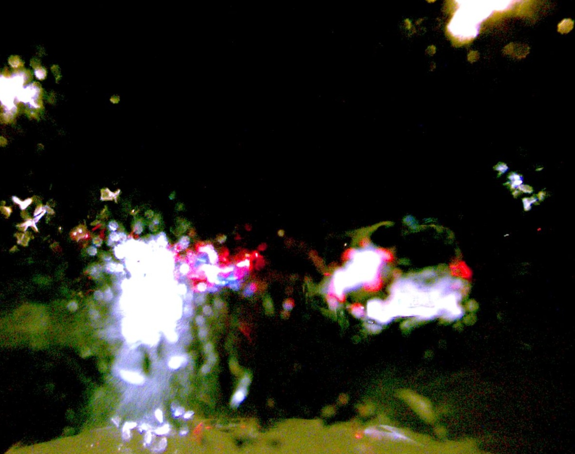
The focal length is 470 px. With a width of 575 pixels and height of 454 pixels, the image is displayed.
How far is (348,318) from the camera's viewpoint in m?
7.07

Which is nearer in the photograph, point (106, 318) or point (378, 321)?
point (378, 321)

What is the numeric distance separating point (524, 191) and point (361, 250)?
6647 cm

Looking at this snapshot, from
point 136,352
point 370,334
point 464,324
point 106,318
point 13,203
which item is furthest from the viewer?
point 13,203

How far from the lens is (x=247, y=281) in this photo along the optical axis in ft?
41.2

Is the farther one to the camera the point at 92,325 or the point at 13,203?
the point at 13,203

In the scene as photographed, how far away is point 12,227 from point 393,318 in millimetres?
27478

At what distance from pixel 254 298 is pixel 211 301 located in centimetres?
115

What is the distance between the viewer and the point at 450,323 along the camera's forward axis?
19.4ft

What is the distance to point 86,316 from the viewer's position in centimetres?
1154

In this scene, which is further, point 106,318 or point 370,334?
point 106,318

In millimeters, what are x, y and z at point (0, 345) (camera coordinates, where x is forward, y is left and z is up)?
(7755, 5022, -2049)

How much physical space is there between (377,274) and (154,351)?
359 cm

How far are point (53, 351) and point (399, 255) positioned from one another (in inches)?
187

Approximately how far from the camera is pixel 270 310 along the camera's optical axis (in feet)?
41.3

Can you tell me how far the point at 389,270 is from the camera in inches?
256

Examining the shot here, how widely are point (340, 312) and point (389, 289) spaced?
4.07 feet

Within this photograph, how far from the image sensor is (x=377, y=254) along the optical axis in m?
6.63

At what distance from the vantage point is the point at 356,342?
644 centimetres

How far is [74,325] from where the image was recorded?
10.0 metres

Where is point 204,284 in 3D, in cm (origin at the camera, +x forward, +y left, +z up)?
(1239, 220, -152)

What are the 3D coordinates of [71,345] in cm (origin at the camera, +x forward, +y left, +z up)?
(773, 369, -201)

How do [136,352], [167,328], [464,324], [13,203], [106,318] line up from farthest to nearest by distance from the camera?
[13,203] > [106,318] > [167,328] > [136,352] > [464,324]
